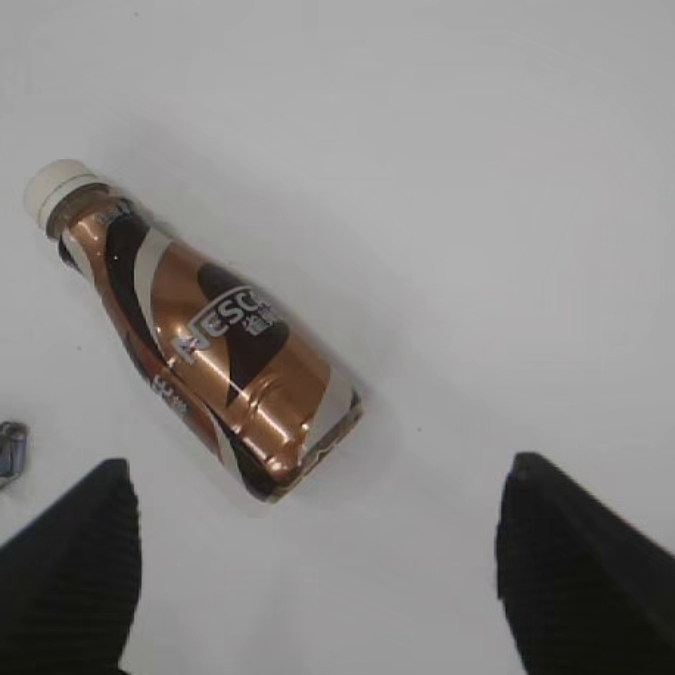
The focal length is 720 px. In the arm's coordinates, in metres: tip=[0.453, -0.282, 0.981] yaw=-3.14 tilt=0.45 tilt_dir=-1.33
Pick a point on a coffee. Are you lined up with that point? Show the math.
Coffee: at (208, 347)
Where the gripper would land: (352, 397)
Gap right in the picture ≈ -0.053 m
Gap up in the picture ≈ 0.019 m
Picture right, in the arm's axes = (cos(yaw), sin(yaw)) = (cos(-3.14), sin(-3.14)) = (-1.000, -0.002)
Picture up, in the arm's axes = (-sin(yaw), cos(yaw)) = (0.002, -1.000)
Move = gap right × picture right + gap up × picture up = -0.053 × (-1.000, -0.002) + 0.019 × (0.002, -1.000) = (0.053, -0.019) m
New position = tip + move = (0.453, -0.282) + (0.053, -0.019) = (0.506, -0.301) m
Length of the move = √(0.053² + (-0.019)²) = 0.056 m
Lined up (within 0.02 m)? 0.056 ≥ 0.02, so no
